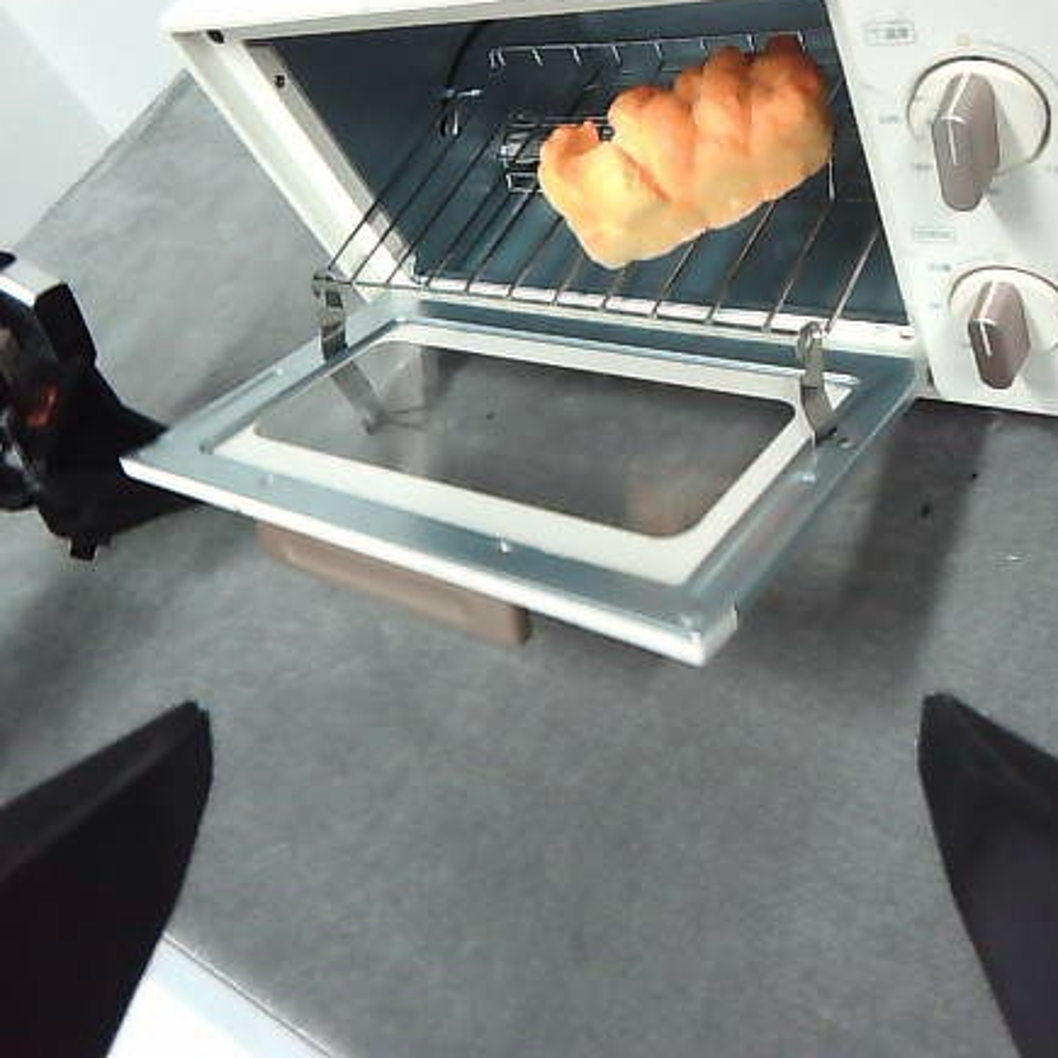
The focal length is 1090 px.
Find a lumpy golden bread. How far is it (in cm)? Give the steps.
Pixel: (708, 147)
Opposite edges: (560, 210), (826, 92)
Apparent size = sqrt((826 - 560)**2 + (210 - 92)**2) = 291 px
Real size ~ 10.3 cm
Distance from the camera = focal length * real size / apparent size = 1090 * 10.3 / 291 = 38.6 cm
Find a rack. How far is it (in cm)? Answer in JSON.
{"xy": [460, 224], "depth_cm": 56.6}
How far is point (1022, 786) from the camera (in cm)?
9.8
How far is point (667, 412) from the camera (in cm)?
48.9
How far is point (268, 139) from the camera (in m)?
0.491
